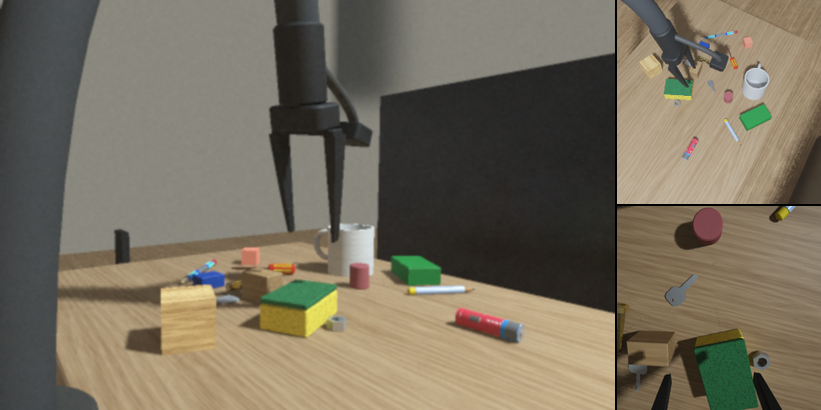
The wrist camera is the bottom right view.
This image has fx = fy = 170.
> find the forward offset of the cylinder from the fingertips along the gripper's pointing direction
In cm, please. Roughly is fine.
8
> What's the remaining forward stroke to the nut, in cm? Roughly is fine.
7
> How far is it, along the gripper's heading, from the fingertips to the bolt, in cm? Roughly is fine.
8
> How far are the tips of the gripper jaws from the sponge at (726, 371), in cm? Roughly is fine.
6
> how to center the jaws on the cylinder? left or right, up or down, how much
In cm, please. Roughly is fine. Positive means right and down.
0, -10
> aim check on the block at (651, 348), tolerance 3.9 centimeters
no
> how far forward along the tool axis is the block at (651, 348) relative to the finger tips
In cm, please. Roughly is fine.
6
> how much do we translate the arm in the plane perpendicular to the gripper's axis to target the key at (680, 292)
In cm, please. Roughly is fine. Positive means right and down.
-3, -3
